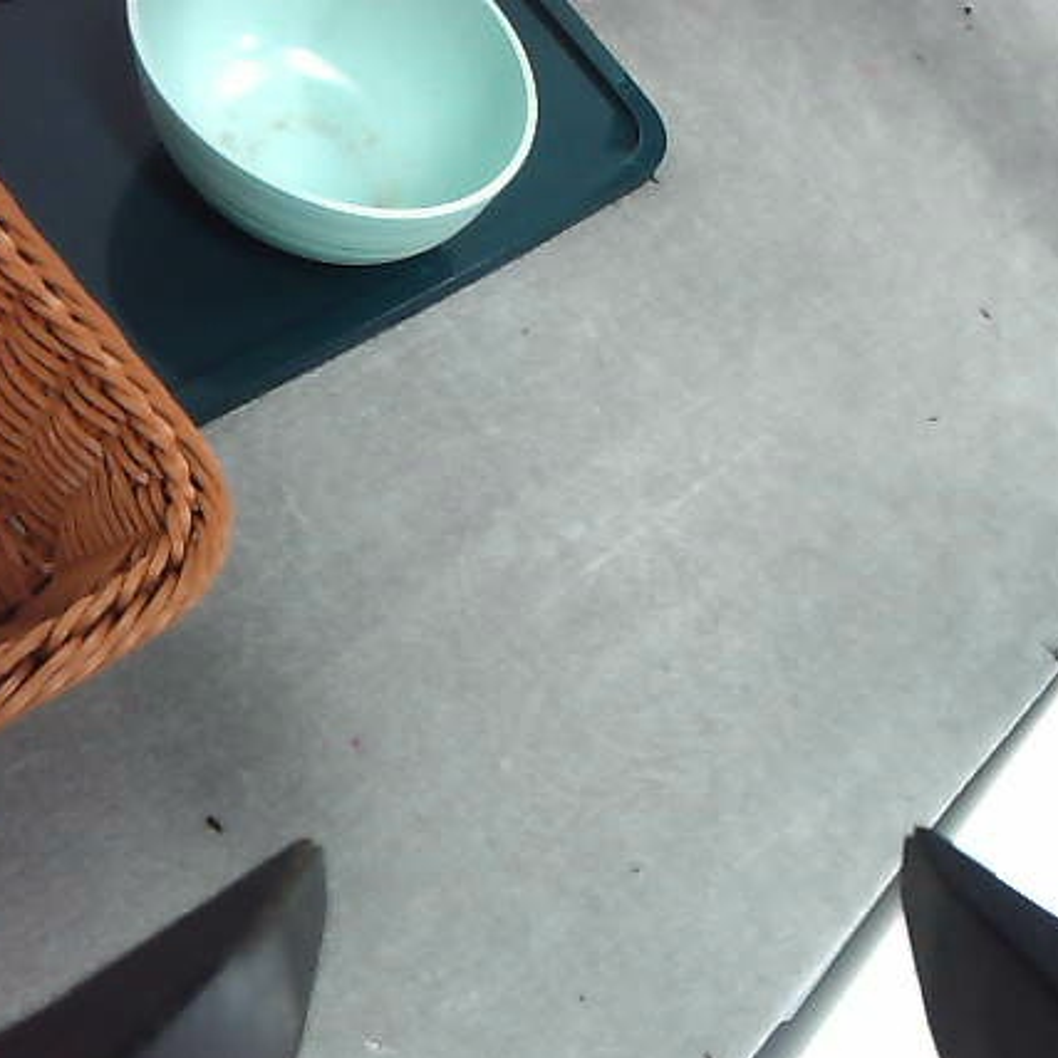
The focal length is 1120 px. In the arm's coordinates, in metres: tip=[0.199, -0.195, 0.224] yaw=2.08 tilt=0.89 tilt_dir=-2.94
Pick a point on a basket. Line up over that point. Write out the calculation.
Basket: at (40, 496)
Going straight down, the gripper lands at: (345, 1050)
Offset right in the picture ≈ -0.096 m
Offset up in the picture ≈ 0.126 m
Picture right, in the arm's axes = (cos(yaw), sin(yaw)) = (cos(2.08), sin(2.08)) = (-0.487, 0.873)
Picture up, in the arm's axes = (-sin(yaw), cos(yaw)) = (-0.873, -0.487)
Move = offset right × picture right + offset up × picture up = -0.096 × (-0.487, 0.873) + 0.126 × (-0.873, -0.487) = (-0.063, -0.145) m
New position = tip + move = (0.199, -0.195) + (-0.063, -0.145) = (0.136, -0.340) m
Distance to move = √((-0.063)² + (-0.145)²) = 0.158 m
Lined up before the move (within 0.02 m)? 0.158 ≥ 0.02, so no
